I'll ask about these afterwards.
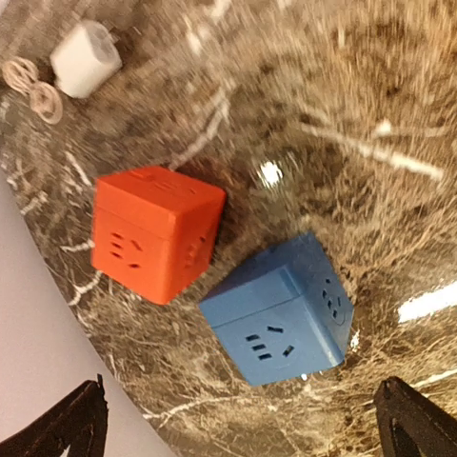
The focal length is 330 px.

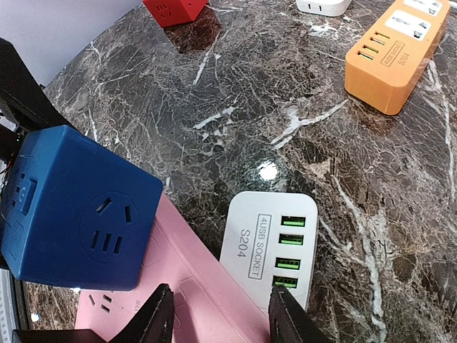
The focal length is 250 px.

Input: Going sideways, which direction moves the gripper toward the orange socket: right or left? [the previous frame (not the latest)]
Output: left
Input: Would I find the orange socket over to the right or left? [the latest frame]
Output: right
